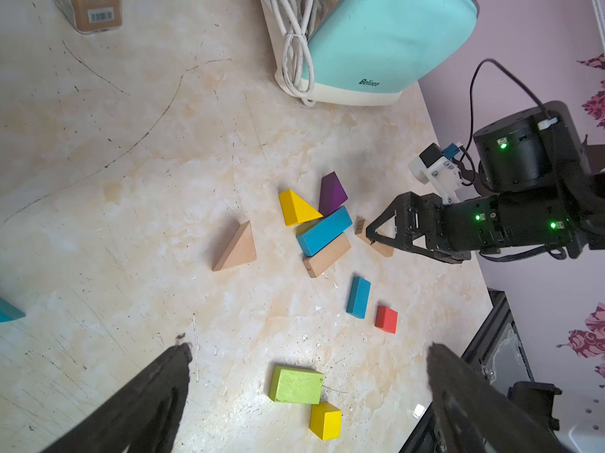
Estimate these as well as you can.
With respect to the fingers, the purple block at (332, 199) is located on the right.
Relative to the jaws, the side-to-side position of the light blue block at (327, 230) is 34 millimeters to the right.
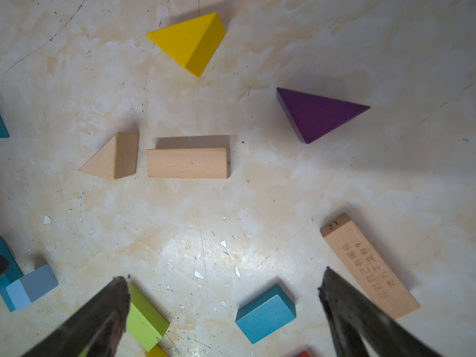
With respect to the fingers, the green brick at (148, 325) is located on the left.
